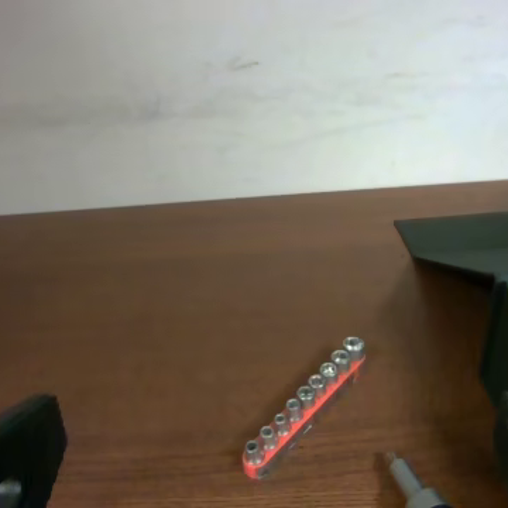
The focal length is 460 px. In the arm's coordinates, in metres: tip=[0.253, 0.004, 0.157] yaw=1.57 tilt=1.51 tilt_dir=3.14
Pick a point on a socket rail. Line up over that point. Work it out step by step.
Socket rail: pixel (308, 407)
Where the gripper would land: below the picture
Offset right in the picture ≈ 0.008 m
Offset up in the picture ≈ 0.141 m
Picture right, in the arm's axes = (cos(yaw), sin(yaw)) = (cos(1.57), sin(1.57)) = (0.001, 1.000)
Picture up, in the arm's axes = (-sin(yaw), cos(yaw)) = (-1.000, 0.001)
Move = offset right × picture right + offset up × picture up = 0.008 × (0.001, 1.000) + 0.141 × (-1.000, 0.001) = (-0.141, 0.008) m
Target = tip + move = (0.253, 0.004) + (-0.141, 0.008) = (0.112, 0.012) m
Length of the move = √((-0.141)² + 0.008²) = 0.141 m
Already lined up (within 0.02 m)? 0.141 ≥ 0.02, so no
